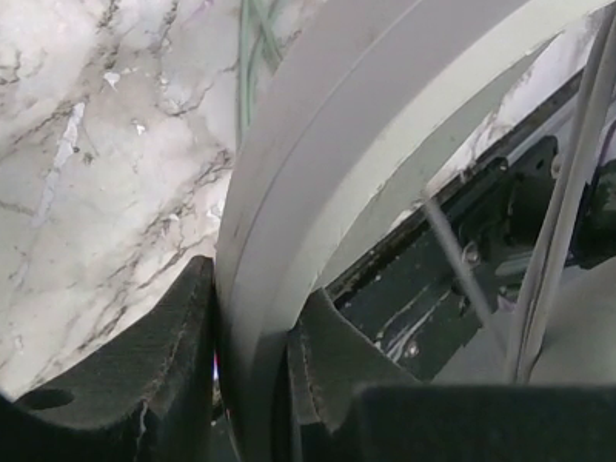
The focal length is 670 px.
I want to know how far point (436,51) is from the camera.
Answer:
86mm
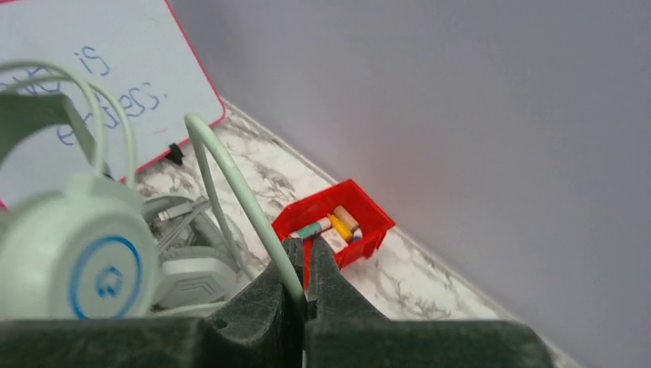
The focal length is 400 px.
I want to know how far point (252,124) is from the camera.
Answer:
880mm
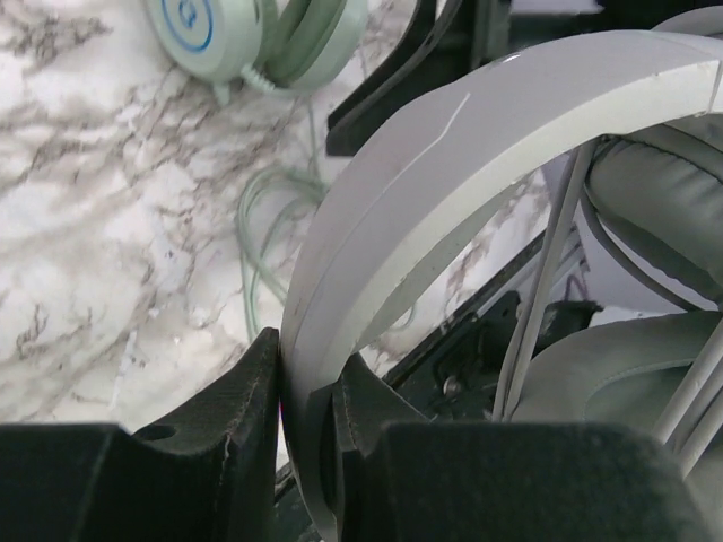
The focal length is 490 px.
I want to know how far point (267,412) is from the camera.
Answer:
91mm
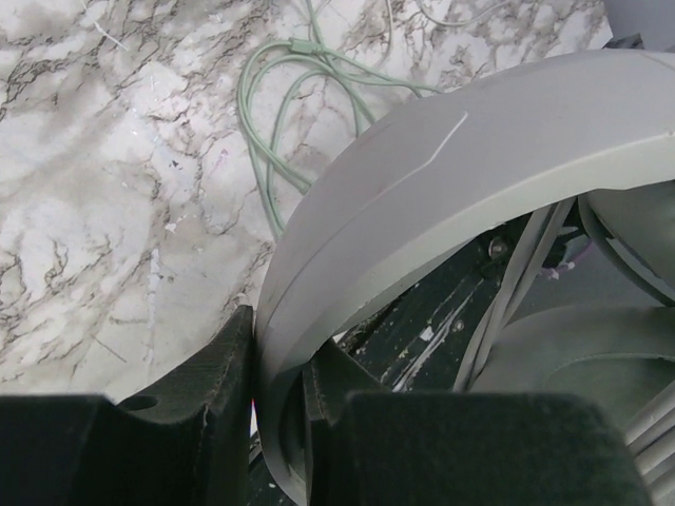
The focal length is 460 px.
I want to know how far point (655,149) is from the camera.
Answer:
78mm
